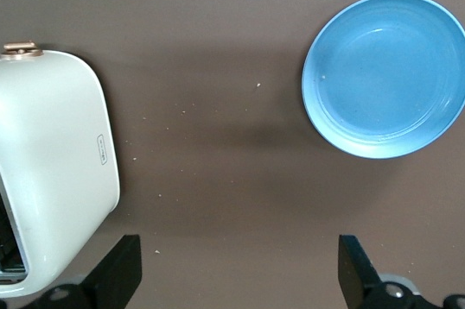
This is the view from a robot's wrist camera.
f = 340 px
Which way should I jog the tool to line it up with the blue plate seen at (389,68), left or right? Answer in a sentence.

Relative to my fingers, the blue plate seen at (389,68) is on my right.

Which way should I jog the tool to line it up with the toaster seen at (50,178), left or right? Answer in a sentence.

Relative to my fingers, the toaster seen at (50,178) is on my left.

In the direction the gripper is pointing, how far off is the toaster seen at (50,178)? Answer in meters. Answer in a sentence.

Moving straight along its axis, the tool tip reaches the level of the toaster seen at (50,178) after 0.147 m.

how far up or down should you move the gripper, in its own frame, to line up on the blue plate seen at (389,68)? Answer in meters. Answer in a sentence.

The TCP, moving up or down in the gripper's frame to center on the blue plate seen at (389,68), needs to go 0.097 m up.

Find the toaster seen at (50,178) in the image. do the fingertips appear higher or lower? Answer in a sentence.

In the image, the fingertips appear lower than the toaster seen at (50,178).

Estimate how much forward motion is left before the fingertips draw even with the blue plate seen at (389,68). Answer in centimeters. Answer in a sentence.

Measured along the approach axis, the fingertips are short of the blue plate seen at (389,68) by 25.1 cm.

